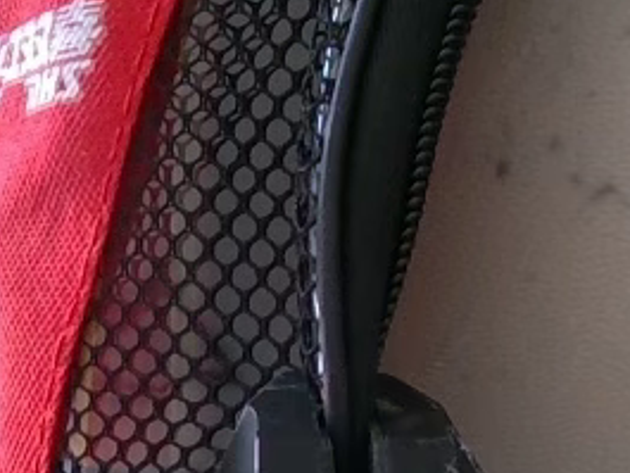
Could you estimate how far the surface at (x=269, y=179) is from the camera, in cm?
13.3 centimetres
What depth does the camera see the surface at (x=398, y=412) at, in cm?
11.1 centimetres
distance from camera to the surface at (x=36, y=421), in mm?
140 millimetres
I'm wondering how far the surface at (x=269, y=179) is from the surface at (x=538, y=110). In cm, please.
4.5 centimetres
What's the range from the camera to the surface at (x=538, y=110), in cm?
14.9 centimetres
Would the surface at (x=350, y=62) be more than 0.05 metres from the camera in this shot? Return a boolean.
true
